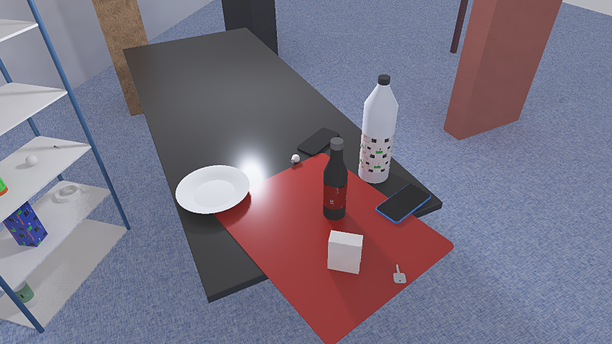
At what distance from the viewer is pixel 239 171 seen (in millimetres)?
1163

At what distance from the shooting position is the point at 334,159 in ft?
3.046

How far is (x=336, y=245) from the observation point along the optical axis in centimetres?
85.7

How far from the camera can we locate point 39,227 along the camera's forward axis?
1531 mm

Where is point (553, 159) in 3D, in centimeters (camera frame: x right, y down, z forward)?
(144.2, -7.1, 231.3)

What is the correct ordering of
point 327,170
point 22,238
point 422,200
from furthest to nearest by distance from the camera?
point 22,238 > point 422,200 > point 327,170

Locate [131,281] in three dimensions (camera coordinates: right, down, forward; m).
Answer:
(-0.750, 0.469, 1.700)

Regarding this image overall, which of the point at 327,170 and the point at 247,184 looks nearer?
the point at 327,170

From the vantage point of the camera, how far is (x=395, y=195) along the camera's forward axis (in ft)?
3.583

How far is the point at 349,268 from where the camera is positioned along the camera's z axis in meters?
0.896

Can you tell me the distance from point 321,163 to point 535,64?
6.144 feet

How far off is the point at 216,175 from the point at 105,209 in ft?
3.886

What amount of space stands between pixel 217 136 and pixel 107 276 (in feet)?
2.893

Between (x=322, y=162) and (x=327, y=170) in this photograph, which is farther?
(x=322, y=162)

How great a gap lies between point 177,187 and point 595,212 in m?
1.997

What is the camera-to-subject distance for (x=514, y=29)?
2.126m

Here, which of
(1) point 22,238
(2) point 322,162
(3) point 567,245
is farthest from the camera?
(3) point 567,245

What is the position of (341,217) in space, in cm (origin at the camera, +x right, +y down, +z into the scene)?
(9.4, 12.0, 103.7)

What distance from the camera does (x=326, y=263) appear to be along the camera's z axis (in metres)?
0.927

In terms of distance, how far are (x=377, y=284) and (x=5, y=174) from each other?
1.440 metres

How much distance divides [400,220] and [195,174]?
1.961 ft

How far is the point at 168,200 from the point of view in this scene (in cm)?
209.3

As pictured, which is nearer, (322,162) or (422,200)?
(422,200)
